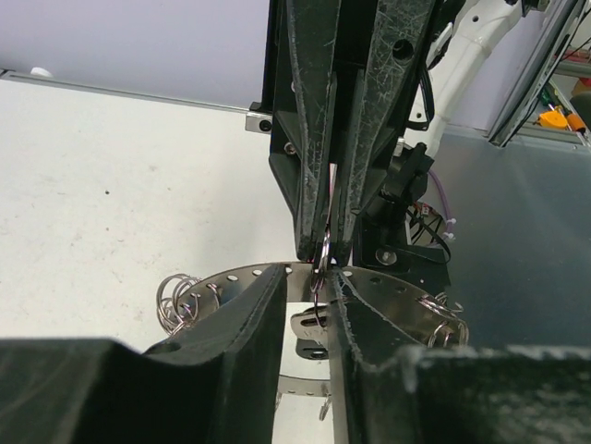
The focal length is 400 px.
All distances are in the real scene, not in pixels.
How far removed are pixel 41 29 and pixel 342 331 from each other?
3.016 ft

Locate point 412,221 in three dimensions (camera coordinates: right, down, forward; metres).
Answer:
(0.182, -0.001, 0.612)

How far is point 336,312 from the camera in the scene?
0.324 feet

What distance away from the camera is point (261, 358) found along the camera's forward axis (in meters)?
0.082

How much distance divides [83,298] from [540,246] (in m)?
0.655

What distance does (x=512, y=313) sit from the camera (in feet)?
1.713

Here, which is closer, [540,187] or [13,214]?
[13,214]

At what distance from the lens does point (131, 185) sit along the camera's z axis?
61.5 centimetres

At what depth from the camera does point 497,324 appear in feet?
1.667

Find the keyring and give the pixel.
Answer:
(392, 289)

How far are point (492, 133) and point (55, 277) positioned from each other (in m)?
0.782

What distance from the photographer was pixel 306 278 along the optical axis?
0.480ft

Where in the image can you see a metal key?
(313,324)

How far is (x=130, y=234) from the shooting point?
0.553 meters

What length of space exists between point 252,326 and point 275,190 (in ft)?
1.816

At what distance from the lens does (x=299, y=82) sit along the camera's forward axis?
14.5 cm

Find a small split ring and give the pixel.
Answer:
(325,252)

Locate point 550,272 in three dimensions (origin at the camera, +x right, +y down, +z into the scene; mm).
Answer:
(385, 76, 575)

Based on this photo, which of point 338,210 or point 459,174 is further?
point 459,174
